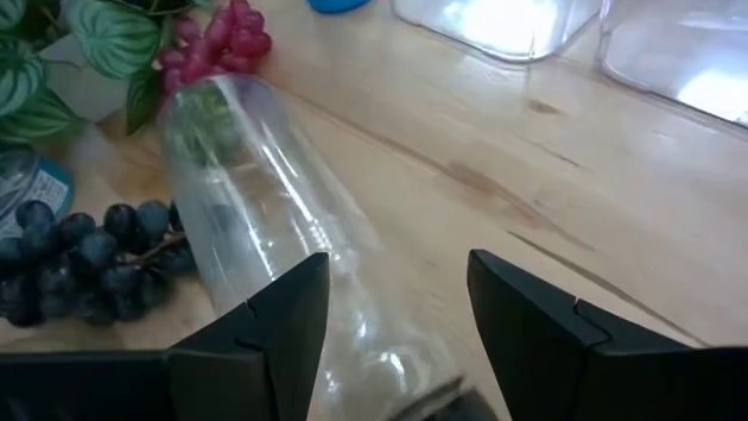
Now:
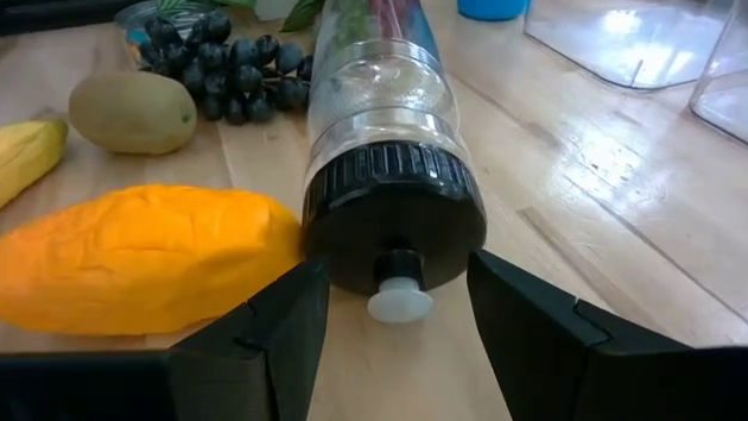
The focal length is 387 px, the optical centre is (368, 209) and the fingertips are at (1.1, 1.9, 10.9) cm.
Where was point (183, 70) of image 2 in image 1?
[37, 306]
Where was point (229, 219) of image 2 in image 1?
out of view
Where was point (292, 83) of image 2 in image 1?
[175, 255]
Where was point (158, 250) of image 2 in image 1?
out of view
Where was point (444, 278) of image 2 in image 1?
out of view
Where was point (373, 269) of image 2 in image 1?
out of view
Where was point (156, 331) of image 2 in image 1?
out of view
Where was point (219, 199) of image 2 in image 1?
out of view
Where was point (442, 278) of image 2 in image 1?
out of view
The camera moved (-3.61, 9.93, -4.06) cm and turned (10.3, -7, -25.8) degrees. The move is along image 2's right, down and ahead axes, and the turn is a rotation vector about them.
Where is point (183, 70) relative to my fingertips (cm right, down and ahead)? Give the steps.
Same point in image 1: (37, 306)
Lens distortion: small
Without the rotation = (37, 306) rotated by (-10.3, 7, 25.8) degrees = (81, 231)
Disparity in y = 231 - 70 = 161 px
Pixels from centre = 231 - 209 = 22 px
Depth = (focal length · move down - pixels from centre · move ahead) / disparity = (387 · 9.93 - 22 · (-4.06)) / 161 = (3842.91 - (-89.32)) / 161 = 3932.23 / 161 = 24.4 cm
Right of the camera = (x - centre x) · depth / focal length = (183 - 368) · 24.4 / 387 = -11.7 cm
Down from the camera = (y - centre y) · depth / focal length = (70 - 209) · 24.4 / 387 = -8.8 cm
From the fingertips = (right, down, depth) - fingertips = (-11.7, -8.8, 24.4) - (1.1, 1.9, 10.9) = (-12.8, -10.7, 13.5) cm
Would the fingertips close on that exact spot? no
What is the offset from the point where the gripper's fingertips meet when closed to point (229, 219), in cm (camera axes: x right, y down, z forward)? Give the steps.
Same point in image 1: out of view, so can't triangulate
Depth by eye ≈ 13.4 cm
Right of the camera = (x - centre x) · depth / focal length = (229 - 368) · 13.4 / 387 = -4.8 cm
Down from the camera = (y - centre y) · depth / focal length = (219 - 209) · 13.4 / 387 = 0.3 cm
From the fingertips = (right, down, depth) - fingertips = (-4.8, 0.3, 13.4) - (1.1, 1.9, 10.9) = (-5.9, -1.6, 2.5) cm
Would the fingertips close on that exact spot? no
